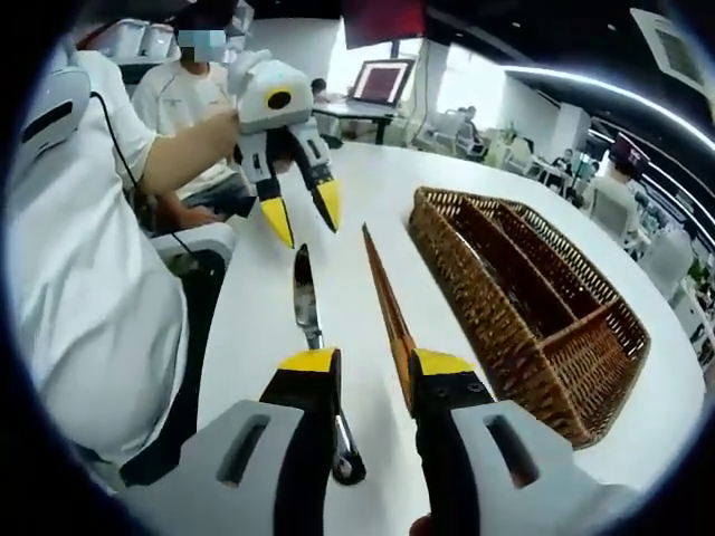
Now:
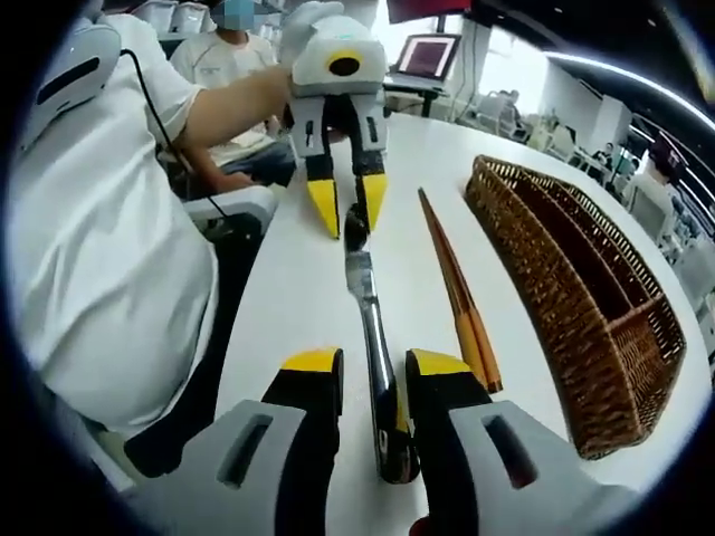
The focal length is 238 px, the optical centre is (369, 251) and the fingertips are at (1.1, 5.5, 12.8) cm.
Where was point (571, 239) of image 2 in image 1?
[513, 259]
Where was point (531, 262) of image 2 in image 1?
[467, 287]
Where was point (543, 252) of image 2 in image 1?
[477, 278]
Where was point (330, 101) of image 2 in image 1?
[271, 134]
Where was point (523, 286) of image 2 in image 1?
[460, 310]
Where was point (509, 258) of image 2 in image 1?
[447, 285]
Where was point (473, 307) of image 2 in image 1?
[406, 334]
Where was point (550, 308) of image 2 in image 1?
[486, 329]
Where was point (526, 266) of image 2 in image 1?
[463, 290]
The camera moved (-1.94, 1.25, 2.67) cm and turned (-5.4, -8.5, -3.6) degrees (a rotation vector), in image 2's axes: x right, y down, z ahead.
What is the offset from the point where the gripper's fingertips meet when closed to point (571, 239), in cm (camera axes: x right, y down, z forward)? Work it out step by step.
Match in image 1: (513, 259)
Lens distortion: too large to triangulate
Depth: about 18.9 cm
Right of the camera: about 22.0 cm
Down from the camera: about -1.3 cm
Offset = (right, down, depth) - fingertips = (22.0, -1.3, 18.9) - (1.1, 5.5, 12.8) = (20.9, -6.8, 6.1) cm
If I closed now, would that point be between the fingertips? no
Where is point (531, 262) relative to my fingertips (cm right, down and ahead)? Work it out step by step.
Match in image 1: (467, 287)
Lens distortion: too large to triangulate
Depth: about 16.9 cm
Right of the camera: about 13.8 cm
Down from the camera: about 0.9 cm
Offset = (right, down, depth) - fingertips = (13.8, 0.9, 16.9) - (1.1, 5.5, 12.8) = (12.7, -4.6, 4.1) cm
If I closed now, would that point be between the fingertips? no
